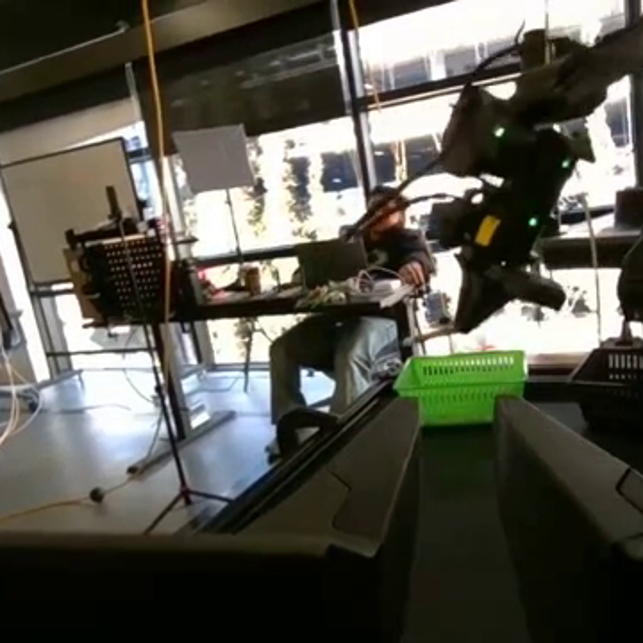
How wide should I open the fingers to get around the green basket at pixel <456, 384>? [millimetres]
141 millimetres.

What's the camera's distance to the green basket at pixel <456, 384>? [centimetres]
66 centimetres.

